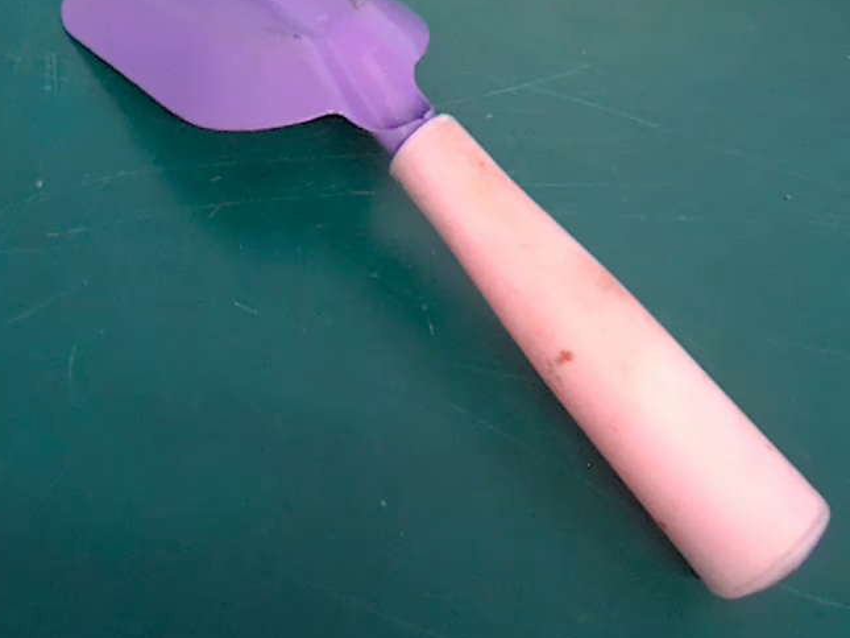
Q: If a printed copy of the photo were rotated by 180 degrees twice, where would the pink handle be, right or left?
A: right
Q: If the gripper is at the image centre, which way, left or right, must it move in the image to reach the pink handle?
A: right
